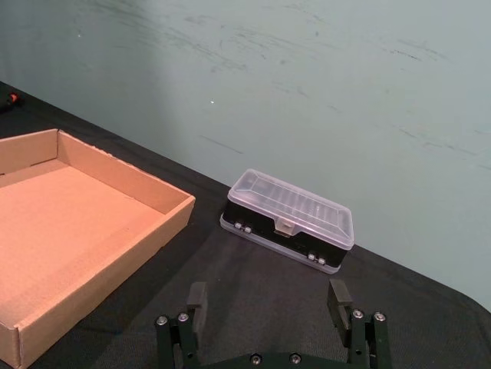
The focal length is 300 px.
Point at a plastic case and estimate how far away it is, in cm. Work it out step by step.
Location: (291, 205)
Edges: (228, 193), (351, 247)
Size in the image = sqrt((351 - 228)^2 + (247 - 193)^2) = 134 px
True size ≈ 15.2 cm
Distance = focal length * true size / size in the image = 300 * 15.2 / 134 = 34.0 cm
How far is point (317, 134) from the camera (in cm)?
64.5
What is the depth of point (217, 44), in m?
0.65
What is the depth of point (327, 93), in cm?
61.2
